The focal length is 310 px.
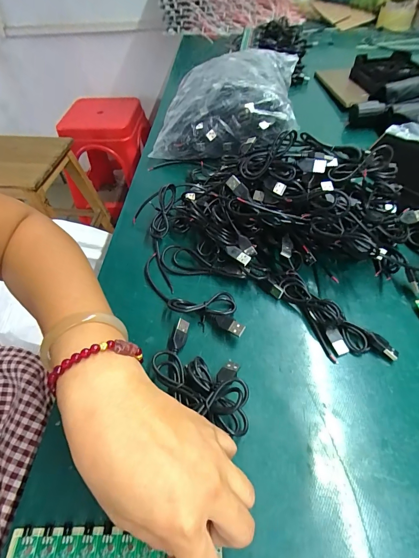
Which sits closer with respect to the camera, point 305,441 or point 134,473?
point 134,473

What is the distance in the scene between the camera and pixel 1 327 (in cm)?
55.4

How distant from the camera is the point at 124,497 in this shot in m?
0.162

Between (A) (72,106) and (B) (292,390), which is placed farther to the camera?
(A) (72,106)

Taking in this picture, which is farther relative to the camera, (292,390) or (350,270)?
(350,270)

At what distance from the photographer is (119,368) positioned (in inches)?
7.79

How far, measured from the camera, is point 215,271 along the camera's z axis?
36.2cm

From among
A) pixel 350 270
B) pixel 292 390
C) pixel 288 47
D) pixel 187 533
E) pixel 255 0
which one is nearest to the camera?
pixel 187 533

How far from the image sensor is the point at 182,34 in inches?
37.39

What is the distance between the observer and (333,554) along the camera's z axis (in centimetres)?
21.2

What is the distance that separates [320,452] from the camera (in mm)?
251

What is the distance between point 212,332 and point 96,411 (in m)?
0.161

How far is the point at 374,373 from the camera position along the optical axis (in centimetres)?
29.4

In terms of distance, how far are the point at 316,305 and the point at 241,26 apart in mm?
1035

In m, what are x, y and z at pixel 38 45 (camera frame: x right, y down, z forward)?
(-0.622, -0.851, 1.141)

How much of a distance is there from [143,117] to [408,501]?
4.800ft

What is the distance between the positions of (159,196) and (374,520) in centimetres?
37.6

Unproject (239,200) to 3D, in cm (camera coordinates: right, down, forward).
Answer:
(3.4, -8.9, 35.3)

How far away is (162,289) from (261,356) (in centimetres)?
13.0

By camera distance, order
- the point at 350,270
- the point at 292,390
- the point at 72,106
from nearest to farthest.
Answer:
the point at 292,390, the point at 350,270, the point at 72,106

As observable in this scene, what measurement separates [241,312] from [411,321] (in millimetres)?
178

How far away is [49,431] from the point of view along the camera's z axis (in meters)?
0.259

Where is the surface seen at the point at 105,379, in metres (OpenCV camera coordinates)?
(-0.063, 0.060, 0.189)
